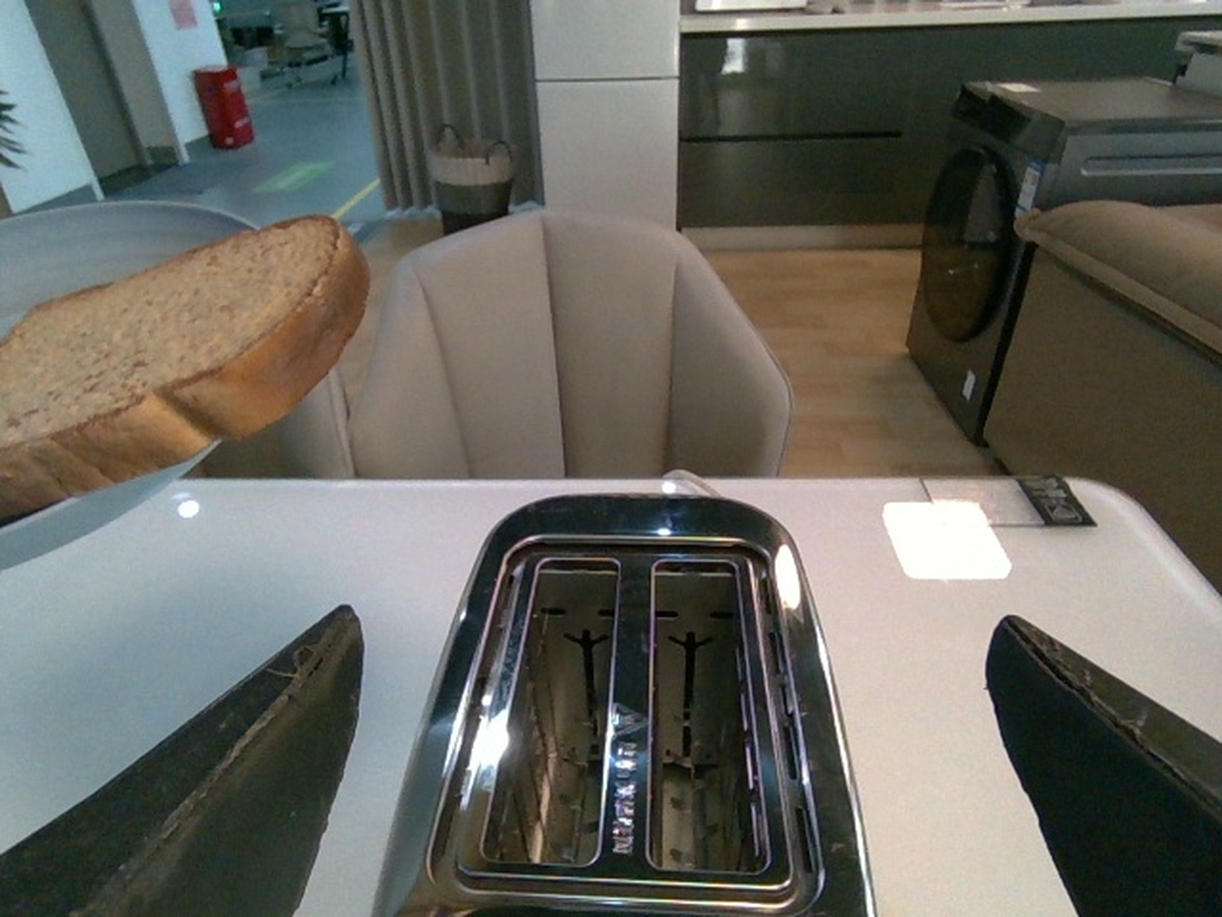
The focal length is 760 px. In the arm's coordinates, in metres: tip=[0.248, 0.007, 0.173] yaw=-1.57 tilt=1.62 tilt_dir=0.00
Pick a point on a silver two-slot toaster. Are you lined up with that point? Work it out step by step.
Silver two-slot toaster: pixel (640, 726)
Going straight down, the gripper lands: below the image
Error right in the image ≈ -0.002 m
Error up in the image ≈ 0.115 m
Image right, in the arm's axes = (cos(yaw), sin(yaw)) = (cos(-1.57), sin(-1.57)) = (0.001, -1.000)
Image up, in the arm's axes = (-sin(yaw), cos(yaw)) = (1.000, 0.001)
Move = error right × image right + error up × image up = -0.002 × (0.001, -1.000) + 0.115 × (1.000, 0.001) = (0.115, 0.002) m
Goal = tip + move = (0.248, 0.007) + (0.115, 0.002) = (0.363, 0.009) m
Length of the move = √(0.115² + 0.002²) = 0.115 m
Lined up (within 0.02 m)? 0.115 ≥ 0.02, so no
